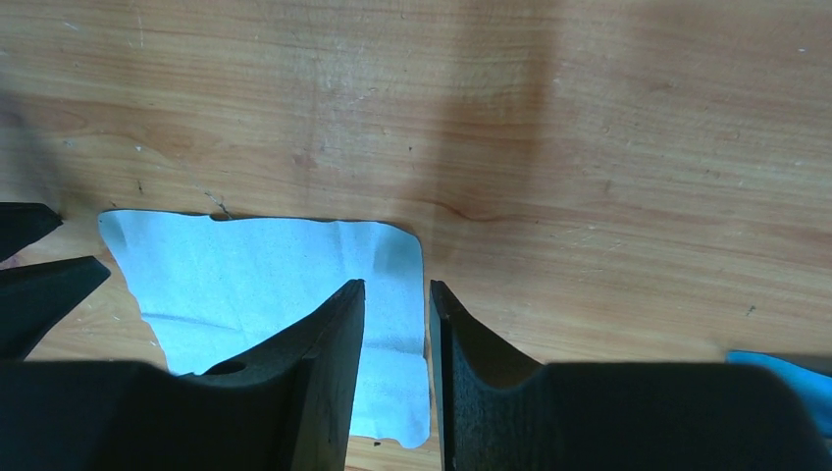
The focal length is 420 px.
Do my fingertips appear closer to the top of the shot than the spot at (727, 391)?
yep
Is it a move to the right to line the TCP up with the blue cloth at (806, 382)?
yep
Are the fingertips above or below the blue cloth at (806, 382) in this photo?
above
